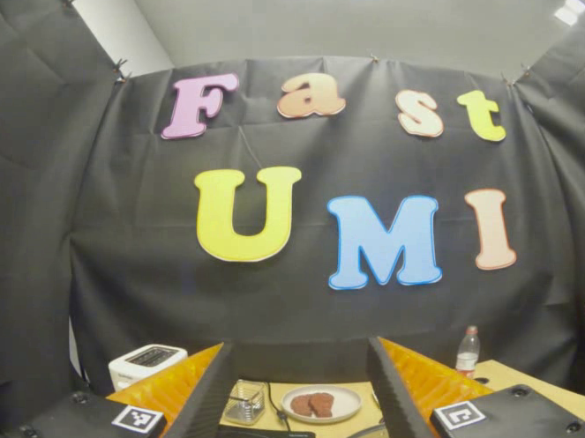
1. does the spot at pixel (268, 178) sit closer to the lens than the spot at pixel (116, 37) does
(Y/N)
Y
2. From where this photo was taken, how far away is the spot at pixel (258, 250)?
Its depth is about 87.6 cm.
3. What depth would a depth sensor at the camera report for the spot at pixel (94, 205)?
Estimated at 89.7 cm.
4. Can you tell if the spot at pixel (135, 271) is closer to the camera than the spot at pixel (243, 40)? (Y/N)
Y
